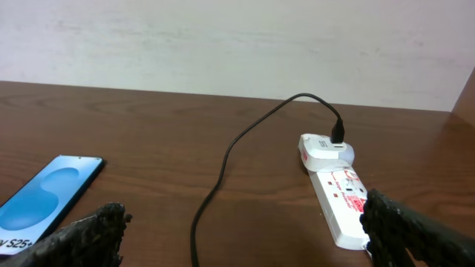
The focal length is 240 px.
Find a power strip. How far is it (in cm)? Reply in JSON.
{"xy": [327, 156], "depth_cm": 34.5}
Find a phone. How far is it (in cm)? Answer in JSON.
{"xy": [33, 211], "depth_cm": 27.2}
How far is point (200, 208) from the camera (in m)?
0.302
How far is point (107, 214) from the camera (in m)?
0.084
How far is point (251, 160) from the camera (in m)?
0.395
